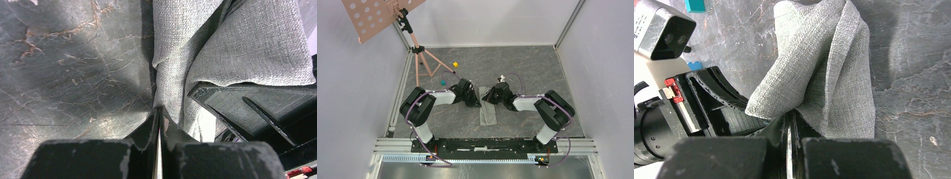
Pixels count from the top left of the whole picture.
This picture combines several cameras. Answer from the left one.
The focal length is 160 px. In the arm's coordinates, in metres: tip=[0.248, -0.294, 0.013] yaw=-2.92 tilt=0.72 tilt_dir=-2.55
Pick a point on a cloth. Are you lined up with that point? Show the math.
Cloth: at (231, 48)
Going straight down, the gripper lands at: (155, 107)
Error right in the image ≈ 0.034 m
Error up in the image ≈ 0.062 m
Image right, in the arm's axes = (cos(yaw), sin(yaw)) = (cos(-2.92), sin(-2.92)) = (-0.976, -0.220)
Image up, in the arm's axes = (-sin(yaw), cos(yaw)) = (0.220, -0.976)
Move = error right × image right + error up × image up = 0.034 × (-0.976, -0.220) + 0.062 × (0.220, -0.976) = (-0.020, -0.068) m
Goal = tip + move = (0.248, -0.294) + (-0.020, -0.068) = (0.228, -0.362) m
Length of the move = √((-0.020)² + (-0.068)²) = 0.071 m
Lined up (within 0.02 m)? 0.071 ≥ 0.02, so no
